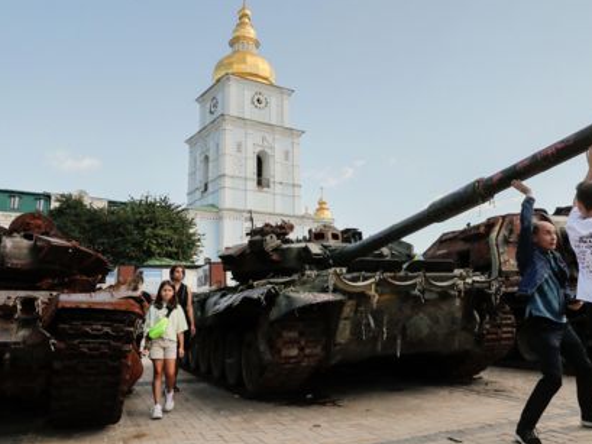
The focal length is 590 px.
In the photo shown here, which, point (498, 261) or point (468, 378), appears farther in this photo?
point (498, 261)

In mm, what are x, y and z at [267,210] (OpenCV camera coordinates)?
(-2379, -952, 49251)

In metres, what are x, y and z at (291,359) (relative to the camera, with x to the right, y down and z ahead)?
(-0.05, 1.54, 6.59)

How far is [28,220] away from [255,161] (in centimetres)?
4268

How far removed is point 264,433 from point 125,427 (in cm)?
149

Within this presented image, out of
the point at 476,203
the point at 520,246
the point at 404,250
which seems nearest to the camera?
the point at 520,246

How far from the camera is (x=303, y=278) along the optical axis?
672 cm

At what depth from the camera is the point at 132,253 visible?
120 ft

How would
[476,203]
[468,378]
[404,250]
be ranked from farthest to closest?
[404,250]
[468,378]
[476,203]

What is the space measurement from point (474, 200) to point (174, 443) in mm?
3655

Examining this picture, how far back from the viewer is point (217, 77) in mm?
50282

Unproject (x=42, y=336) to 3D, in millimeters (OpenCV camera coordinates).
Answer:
(-2108, 954, 4975)

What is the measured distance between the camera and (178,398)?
26.4 ft

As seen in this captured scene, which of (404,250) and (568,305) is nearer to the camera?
(568,305)

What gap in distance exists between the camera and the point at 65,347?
4.84 m

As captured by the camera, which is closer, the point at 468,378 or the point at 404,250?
the point at 468,378

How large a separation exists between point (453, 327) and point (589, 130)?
3508 millimetres

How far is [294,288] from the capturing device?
6.61m

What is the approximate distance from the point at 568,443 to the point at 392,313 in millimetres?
2517

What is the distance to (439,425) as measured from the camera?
5.64 meters

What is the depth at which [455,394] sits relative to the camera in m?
7.53

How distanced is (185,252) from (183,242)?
0.67 meters

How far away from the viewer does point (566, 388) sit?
7.83m
